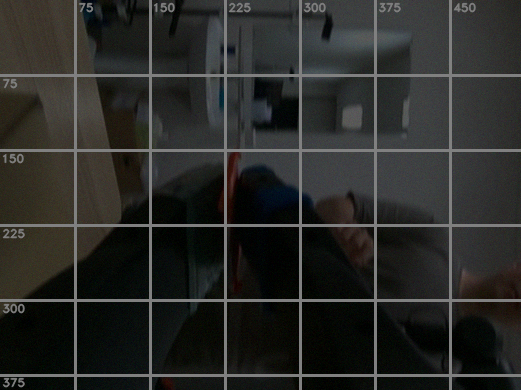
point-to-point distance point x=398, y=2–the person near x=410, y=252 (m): 1.7
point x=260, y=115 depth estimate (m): 2.5
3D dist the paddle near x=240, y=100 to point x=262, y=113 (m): 0.2
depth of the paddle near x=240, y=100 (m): 2.4
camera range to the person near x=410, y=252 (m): 1.1
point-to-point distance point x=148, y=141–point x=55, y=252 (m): 2.0
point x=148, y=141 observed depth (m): 2.1
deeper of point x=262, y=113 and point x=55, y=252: point x=262, y=113
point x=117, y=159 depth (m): 2.2
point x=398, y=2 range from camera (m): 2.3
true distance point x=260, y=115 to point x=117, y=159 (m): 0.8
